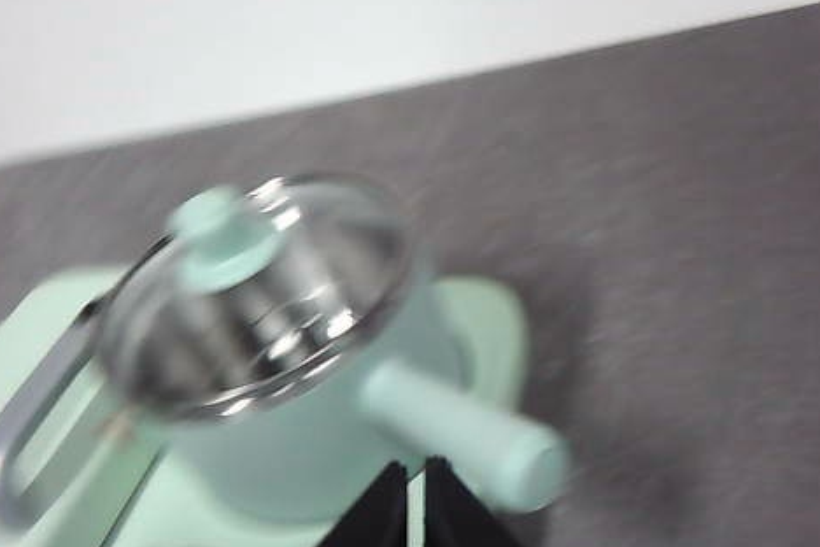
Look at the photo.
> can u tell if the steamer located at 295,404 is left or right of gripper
left
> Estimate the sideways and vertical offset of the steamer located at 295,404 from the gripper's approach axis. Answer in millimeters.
46 millimeters left, 79 millimeters down
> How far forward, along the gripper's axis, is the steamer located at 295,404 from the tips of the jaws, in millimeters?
169 millimeters
